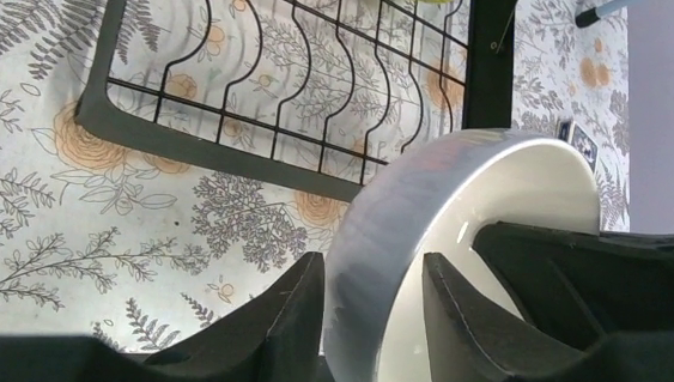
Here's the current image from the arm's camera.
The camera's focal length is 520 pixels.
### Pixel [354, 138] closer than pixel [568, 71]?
yep

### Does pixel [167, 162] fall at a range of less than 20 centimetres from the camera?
nope

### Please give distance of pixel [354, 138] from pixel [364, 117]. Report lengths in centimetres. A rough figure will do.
2 centimetres

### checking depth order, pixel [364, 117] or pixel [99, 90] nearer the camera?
pixel [99, 90]

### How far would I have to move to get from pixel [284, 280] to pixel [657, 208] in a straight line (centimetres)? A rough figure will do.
71 centimetres

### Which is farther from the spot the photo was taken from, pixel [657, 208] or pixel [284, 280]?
pixel [657, 208]

